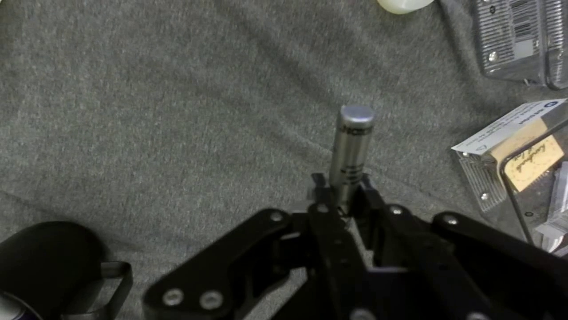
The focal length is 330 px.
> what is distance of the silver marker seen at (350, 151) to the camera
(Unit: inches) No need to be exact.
Close to 6 inches.
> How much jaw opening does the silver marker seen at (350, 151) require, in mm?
Looks like 15 millimetres.
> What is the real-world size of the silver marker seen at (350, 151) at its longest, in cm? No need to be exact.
Somewhere around 5 centimetres.
